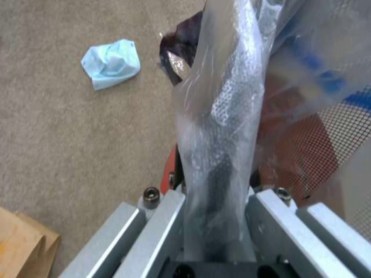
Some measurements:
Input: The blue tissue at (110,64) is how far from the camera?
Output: It's roughly 40.5 centimeters from the lens.
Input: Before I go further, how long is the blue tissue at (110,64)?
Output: Best guess, 12.3 centimeters.
